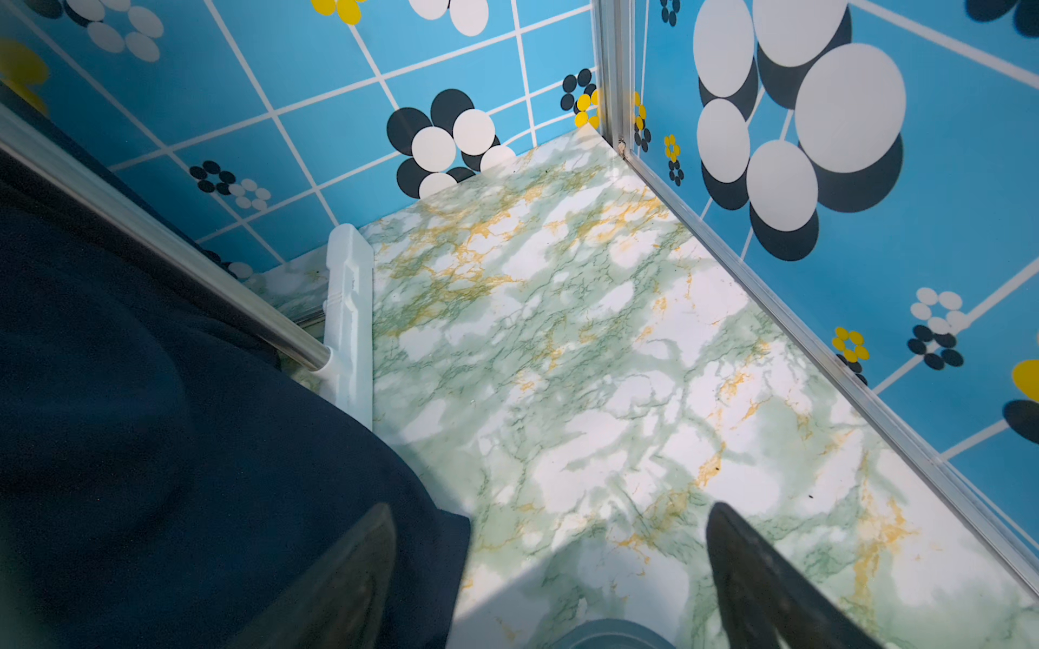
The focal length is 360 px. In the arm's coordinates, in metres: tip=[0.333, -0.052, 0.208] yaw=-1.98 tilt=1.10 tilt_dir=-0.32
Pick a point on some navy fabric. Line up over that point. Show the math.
Navy fabric: pixel (185, 476)
Spot straight below the gripper: (590, 570)
Error right in the image ≈ -0.183 m
Error up in the image ≈ 0.028 m
Image right, in the arm's axes = (cos(yaw), sin(yaw)) = (cos(-1.98), sin(-1.98)) = (-0.398, -0.917)
Image up, in the arm's axes = (-sin(yaw), cos(yaw)) = (0.917, -0.398)
Move = error right · image right + error up · image up = -0.183 · (-0.398, -0.917) + 0.028 · (0.917, -0.398) = (0.099, 0.157) m
Target = tip + move = (0.333, -0.052) + (0.099, 0.157) = (0.432, 0.105) m
Length of the move = √(0.099² + 0.157²) = 0.186 m
Lined up to begin with (within 0.02 m)? 0.186 ≥ 0.02, so no
